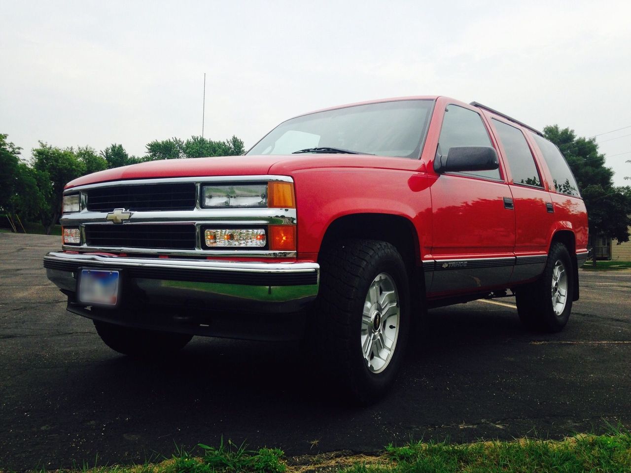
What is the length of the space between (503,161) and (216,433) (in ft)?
10.5

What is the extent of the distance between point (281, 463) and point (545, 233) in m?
3.67

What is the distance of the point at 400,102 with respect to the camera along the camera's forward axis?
3967mm

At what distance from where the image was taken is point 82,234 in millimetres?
3113

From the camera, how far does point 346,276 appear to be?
265cm

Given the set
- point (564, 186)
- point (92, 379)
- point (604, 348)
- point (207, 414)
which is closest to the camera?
point (207, 414)

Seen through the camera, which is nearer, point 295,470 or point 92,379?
point 295,470

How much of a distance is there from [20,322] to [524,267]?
458 cm

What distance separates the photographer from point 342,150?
351 cm

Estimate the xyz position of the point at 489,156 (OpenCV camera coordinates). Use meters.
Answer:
(1.06, -0.49, 3.30)

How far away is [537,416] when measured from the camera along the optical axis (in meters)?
2.75

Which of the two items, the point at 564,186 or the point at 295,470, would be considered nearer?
the point at 295,470

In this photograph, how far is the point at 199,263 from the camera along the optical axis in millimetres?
2492

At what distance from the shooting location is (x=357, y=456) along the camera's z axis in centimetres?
221

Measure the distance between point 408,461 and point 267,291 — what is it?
90 centimetres

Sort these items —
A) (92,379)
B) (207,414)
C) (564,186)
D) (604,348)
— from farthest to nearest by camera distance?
(564,186) → (604,348) → (92,379) → (207,414)

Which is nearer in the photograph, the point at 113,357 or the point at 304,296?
the point at 304,296

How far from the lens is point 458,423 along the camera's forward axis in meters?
2.62

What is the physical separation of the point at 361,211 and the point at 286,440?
45.7 inches

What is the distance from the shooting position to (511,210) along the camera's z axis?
14.0 ft

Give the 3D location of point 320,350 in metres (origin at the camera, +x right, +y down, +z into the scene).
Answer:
(0.03, 0.55, 2.62)

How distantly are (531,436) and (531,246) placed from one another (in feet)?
8.11

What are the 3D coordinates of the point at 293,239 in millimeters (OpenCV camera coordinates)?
(-102, 15, 2459)
